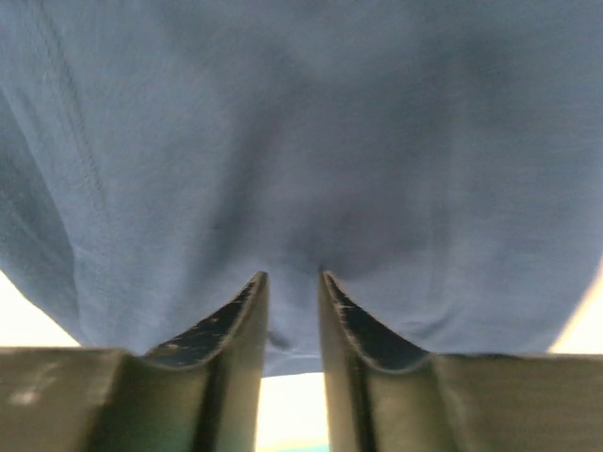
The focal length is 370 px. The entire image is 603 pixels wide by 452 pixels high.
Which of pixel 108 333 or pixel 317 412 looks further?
pixel 317 412

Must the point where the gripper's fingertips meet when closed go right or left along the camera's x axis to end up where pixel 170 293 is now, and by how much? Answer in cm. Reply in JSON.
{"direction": "left", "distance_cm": 5.6}

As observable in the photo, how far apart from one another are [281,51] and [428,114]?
5.1 cm

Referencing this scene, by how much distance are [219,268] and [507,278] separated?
0.406 feet

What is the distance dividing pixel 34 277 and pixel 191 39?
0.13 metres

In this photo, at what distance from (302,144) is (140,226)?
0.241 feet

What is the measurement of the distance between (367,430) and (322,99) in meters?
0.09

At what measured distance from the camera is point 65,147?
126mm

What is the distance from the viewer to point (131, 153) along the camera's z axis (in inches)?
4.97

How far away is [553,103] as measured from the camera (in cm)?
11.5

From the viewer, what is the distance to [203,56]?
0.355ft

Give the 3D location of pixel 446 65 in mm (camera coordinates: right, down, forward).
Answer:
(44, -49, 110)

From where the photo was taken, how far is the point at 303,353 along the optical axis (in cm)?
20.3

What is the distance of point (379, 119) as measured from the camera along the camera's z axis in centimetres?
12.1

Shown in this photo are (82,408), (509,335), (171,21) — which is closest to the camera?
(82,408)

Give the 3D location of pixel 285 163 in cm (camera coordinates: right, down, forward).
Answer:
(-0.5, -2.3, 12.8)

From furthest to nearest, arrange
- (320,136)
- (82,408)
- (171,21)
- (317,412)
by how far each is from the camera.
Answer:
(317,412)
(320,136)
(171,21)
(82,408)

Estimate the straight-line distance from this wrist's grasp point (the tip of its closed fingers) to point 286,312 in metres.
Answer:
0.03

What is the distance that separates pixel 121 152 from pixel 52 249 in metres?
0.07

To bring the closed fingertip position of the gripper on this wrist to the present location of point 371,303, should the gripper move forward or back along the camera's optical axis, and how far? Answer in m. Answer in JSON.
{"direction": "forward", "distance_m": 0.024}

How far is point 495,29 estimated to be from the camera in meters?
0.10

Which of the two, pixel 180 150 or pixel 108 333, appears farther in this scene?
pixel 108 333

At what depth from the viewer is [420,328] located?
18.4 centimetres

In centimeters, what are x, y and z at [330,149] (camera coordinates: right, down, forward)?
(1.0, -2.7, 12.6)

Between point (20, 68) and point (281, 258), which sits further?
point (281, 258)

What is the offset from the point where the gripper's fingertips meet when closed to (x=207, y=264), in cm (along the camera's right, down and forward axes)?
(-3.6, -0.5, 0.7)

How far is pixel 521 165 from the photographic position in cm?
12.7
